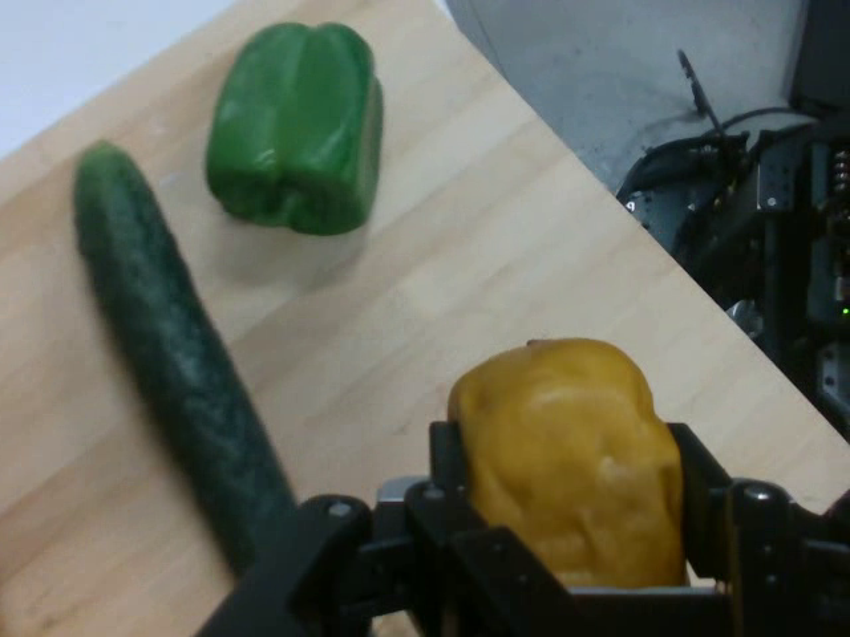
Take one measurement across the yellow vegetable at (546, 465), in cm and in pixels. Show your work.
Real size ≈ 4.2 cm
Edge pixels: (467, 468), (681, 460)
Size in the image = √((681 - 467)² + (468 - 460)²) = 214 px
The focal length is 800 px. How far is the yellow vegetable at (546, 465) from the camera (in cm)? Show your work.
Distance from the camera = focal length · real size / size in the image = 800 · 4.2 / 214 = 15.7 cm
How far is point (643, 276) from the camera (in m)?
0.363
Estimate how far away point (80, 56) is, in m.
0.393
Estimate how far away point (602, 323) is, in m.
0.357
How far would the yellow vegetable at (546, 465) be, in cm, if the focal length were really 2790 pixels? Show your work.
Distance from the camera = focal length · real size / size in the image = 2790 · 4.2 / 214 = 54.8 cm
